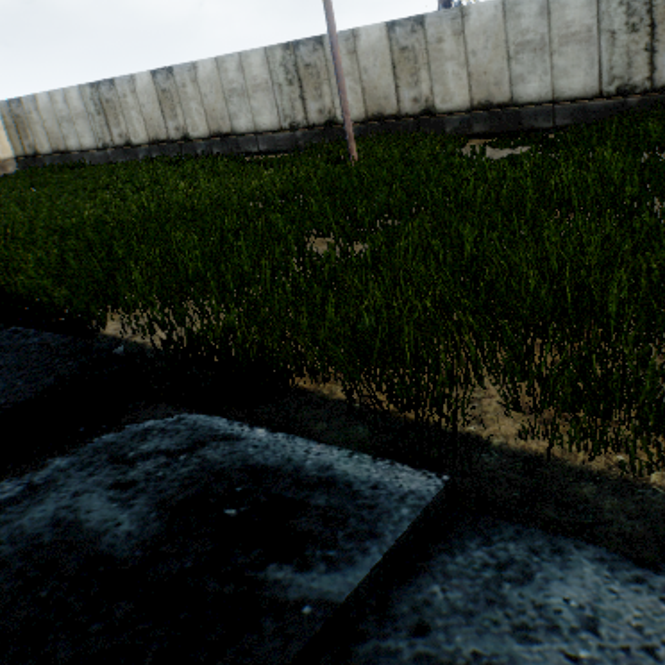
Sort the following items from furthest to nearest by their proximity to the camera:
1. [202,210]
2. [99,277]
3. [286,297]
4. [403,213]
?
[202,210]
[403,213]
[99,277]
[286,297]

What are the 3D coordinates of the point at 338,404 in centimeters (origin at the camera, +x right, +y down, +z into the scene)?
(7, 57, 488)

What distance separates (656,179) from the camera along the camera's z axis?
866 centimetres

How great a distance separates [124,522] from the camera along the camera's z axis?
3391 millimetres

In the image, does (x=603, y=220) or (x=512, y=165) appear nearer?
(x=603, y=220)

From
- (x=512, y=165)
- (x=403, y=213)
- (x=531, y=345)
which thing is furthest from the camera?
(x=512, y=165)

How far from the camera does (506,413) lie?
13.7 feet

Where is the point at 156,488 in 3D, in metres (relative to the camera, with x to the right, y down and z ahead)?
(-1.05, 0.91, 3.72)

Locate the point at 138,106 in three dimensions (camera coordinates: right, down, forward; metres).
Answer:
(-8.20, -9.66, 23.77)

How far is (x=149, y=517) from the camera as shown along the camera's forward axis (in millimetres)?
3421

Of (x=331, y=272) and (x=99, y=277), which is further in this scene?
(x=99, y=277)

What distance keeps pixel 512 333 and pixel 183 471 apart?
2.84 meters

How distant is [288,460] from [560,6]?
14730 mm

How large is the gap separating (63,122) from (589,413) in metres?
29.3

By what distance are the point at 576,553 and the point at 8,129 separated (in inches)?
1352

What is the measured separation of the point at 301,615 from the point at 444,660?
604mm

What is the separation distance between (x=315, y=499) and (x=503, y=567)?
42.3 inches

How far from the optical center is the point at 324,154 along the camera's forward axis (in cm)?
1693

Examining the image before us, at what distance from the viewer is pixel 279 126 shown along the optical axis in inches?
795

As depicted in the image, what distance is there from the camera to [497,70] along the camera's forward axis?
15.1 metres

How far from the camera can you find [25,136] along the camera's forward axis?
2921 centimetres

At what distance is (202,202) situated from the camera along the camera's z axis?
40.5ft

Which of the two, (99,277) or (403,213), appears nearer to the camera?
(99,277)
